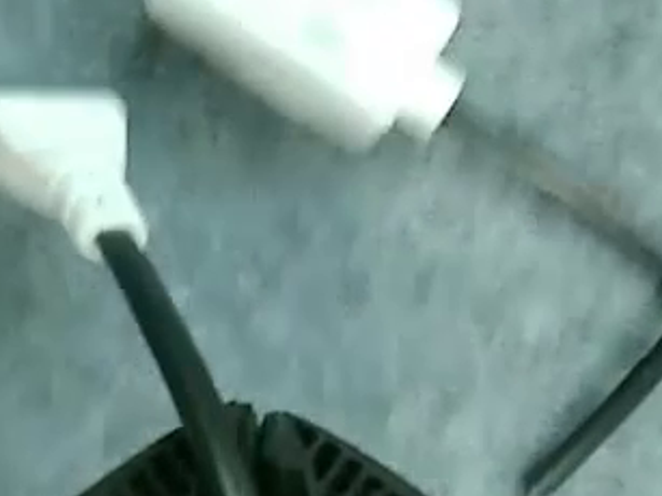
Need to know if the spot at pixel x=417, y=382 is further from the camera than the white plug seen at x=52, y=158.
Yes.
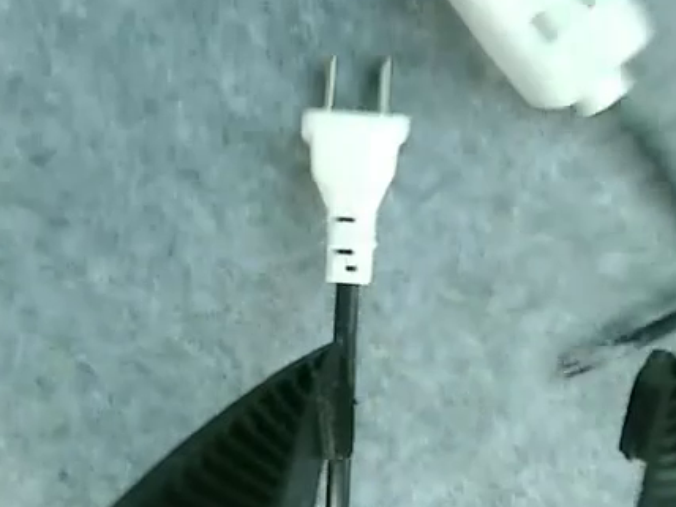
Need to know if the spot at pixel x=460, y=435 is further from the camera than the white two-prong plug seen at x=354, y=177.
Yes.
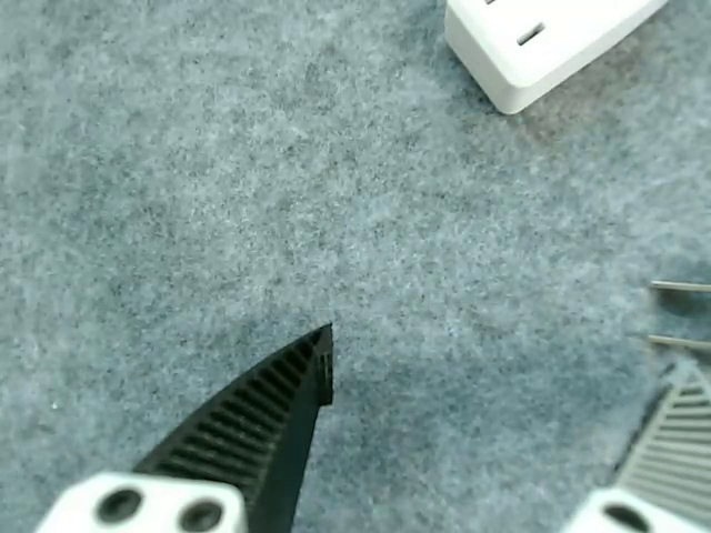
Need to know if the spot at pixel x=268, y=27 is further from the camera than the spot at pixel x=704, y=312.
Yes.
